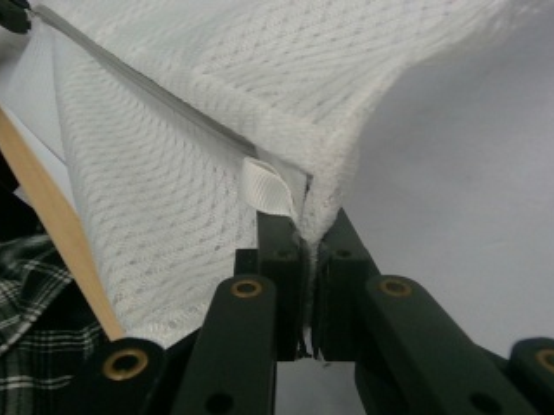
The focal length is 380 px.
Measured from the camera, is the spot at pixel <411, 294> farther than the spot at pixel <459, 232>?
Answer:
nope
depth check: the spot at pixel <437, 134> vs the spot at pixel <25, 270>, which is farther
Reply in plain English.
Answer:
The spot at pixel <25, 270> lies farther out.
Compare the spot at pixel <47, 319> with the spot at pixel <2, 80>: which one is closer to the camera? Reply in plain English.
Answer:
The spot at pixel <47, 319>.
